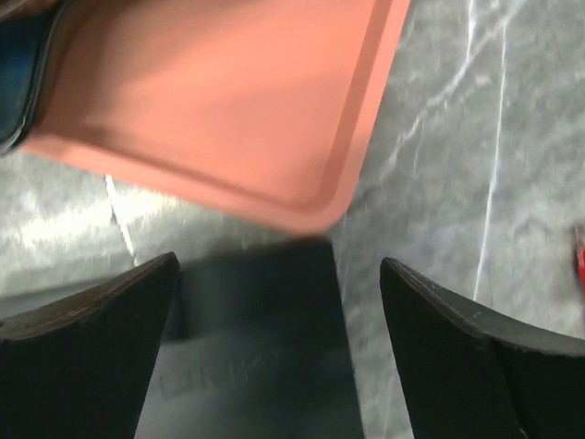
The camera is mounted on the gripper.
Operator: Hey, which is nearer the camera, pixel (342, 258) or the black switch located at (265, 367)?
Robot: The black switch located at (265, 367) is closer to the camera.
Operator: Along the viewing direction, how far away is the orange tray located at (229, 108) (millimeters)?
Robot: 163 millimeters or so.
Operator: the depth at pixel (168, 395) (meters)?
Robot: Close to 0.158 meters.
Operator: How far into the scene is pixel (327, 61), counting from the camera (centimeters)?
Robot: Looks like 16.7 centimeters.
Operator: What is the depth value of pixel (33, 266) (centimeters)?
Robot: Close to 17.1 centimeters.
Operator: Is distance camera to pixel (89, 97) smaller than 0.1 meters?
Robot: nope
